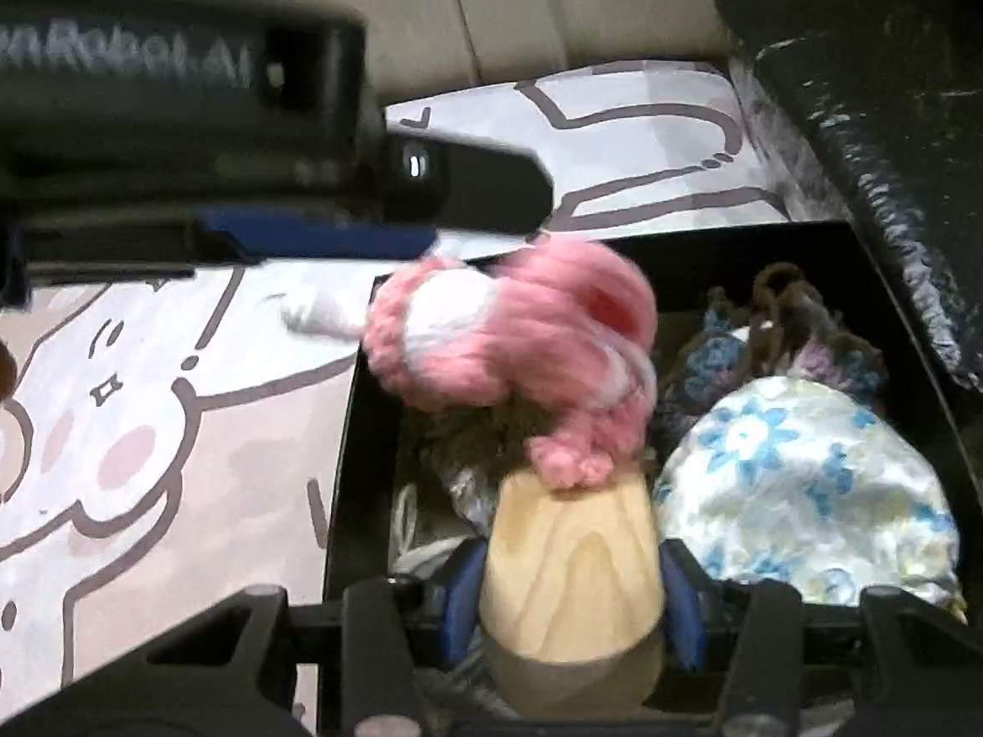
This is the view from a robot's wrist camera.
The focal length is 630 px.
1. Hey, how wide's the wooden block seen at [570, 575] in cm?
approx. 3.6 cm
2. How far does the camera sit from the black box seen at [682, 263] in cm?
approx. 24.8 cm
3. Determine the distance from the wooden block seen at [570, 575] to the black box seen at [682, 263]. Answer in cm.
approx. 16.0 cm
